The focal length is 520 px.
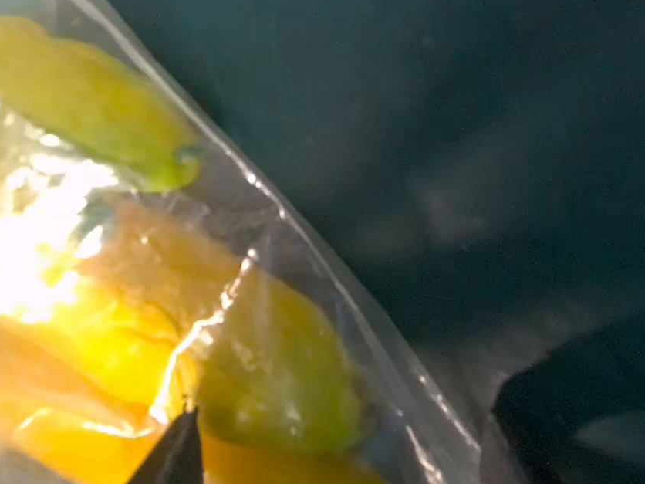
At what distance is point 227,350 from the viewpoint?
108 millimetres

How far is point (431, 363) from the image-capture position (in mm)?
103

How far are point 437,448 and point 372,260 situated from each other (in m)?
0.035

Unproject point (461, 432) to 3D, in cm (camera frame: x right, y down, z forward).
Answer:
(2.6, 3.2, 10.3)

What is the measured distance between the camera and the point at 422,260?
98 mm

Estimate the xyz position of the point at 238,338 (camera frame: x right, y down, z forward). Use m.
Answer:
(-0.017, 0.017, 0.108)

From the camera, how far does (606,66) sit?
6.9 cm

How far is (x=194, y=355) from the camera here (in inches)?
4.31

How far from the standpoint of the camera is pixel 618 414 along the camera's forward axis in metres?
0.089

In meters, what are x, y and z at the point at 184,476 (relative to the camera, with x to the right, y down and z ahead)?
(-0.023, 0.035, 0.092)

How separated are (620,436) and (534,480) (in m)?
0.020

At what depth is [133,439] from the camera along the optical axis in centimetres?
11.7

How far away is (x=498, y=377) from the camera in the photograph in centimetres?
9.8

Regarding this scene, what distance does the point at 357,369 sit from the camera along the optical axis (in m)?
0.107
